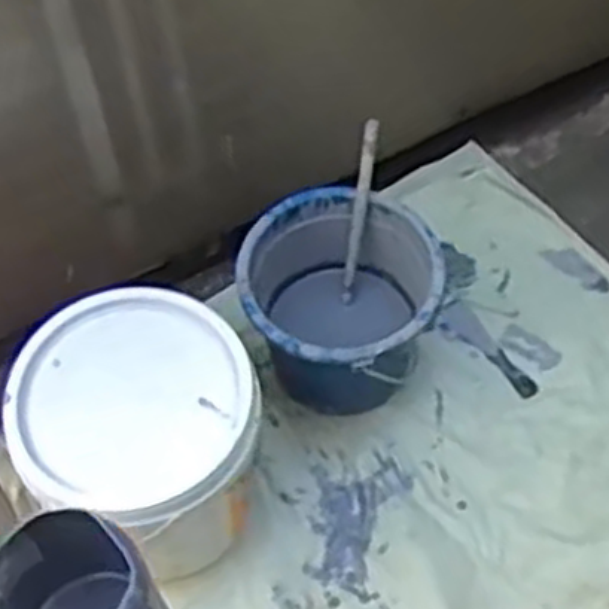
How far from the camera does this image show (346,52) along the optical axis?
1.625 m

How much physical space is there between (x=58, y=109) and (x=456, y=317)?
0.721m

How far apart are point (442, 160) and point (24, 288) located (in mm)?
767

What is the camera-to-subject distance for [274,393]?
5.618ft

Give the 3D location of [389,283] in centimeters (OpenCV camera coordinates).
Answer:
(13.6, -3.3, 170.1)

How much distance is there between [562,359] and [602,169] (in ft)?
1.347

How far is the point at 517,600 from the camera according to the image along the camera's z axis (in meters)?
1.495

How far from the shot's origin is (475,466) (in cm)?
163.1

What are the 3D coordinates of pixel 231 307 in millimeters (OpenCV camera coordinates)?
(-120, 5, 1763)

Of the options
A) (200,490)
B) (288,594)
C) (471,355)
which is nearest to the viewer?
(200,490)

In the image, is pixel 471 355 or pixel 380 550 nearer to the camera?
pixel 380 550

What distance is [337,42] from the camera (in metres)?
1.608

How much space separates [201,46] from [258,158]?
23.7 centimetres

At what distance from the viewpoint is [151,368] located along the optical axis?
1396 mm

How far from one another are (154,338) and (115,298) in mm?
89

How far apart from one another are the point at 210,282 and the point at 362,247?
1.035 ft

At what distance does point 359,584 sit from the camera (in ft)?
5.062

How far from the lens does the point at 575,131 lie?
195.3cm

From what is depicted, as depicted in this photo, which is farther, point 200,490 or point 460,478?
point 460,478

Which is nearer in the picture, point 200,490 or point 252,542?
point 200,490

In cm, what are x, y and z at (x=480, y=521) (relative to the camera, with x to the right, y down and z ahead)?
(25.9, 32.0, 156.8)

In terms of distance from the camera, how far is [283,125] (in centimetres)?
167.0

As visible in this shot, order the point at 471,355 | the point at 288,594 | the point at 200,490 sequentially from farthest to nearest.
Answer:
1. the point at 471,355
2. the point at 288,594
3. the point at 200,490
